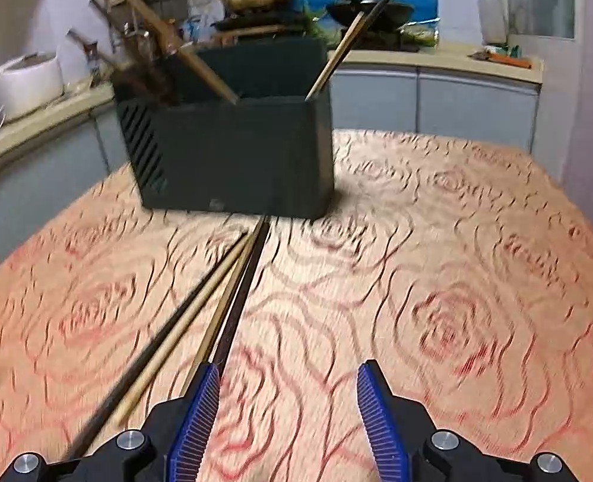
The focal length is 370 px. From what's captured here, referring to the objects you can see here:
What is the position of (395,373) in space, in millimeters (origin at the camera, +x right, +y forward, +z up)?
(56, 189, -73)

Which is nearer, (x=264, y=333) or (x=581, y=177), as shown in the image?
(x=264, y=333)

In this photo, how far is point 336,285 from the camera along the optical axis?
257mm

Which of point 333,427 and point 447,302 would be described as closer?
point 333,427

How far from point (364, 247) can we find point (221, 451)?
194 mm

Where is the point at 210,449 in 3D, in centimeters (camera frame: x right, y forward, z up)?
(-4.3, 15.6, -10.2)

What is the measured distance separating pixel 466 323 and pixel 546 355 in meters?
0.06

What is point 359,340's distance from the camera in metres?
0.21

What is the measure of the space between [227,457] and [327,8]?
138.7 cm

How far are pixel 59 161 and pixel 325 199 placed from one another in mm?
754

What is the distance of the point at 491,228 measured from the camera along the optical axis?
0.31 metres

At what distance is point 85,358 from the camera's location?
20.9 centimetres

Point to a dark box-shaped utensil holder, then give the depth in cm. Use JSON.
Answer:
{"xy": [238, 160], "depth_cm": 32.2}

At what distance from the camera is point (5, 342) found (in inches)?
8.76

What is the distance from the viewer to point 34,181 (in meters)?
0.69

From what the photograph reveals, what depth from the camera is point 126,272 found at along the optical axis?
0.956 feet

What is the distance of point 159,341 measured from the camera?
22.0 cm

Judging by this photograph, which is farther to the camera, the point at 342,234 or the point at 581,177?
the point at 581,177
